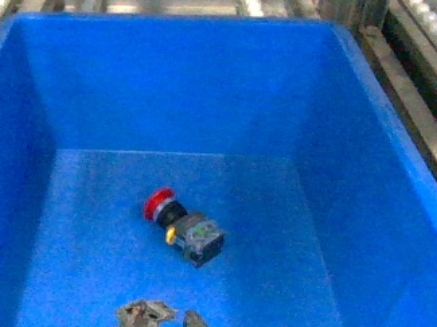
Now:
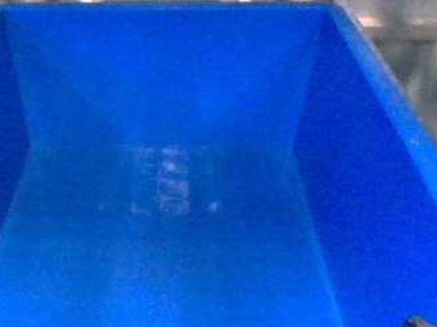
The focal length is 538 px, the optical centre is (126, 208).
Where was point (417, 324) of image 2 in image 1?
on the gripper
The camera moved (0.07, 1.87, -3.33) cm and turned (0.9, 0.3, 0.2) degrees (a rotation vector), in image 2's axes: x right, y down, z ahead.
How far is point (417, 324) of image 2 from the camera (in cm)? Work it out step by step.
Match in image 1: it moves with the camera, so can't triangulate
Estimated depth ~ 9.2 cm
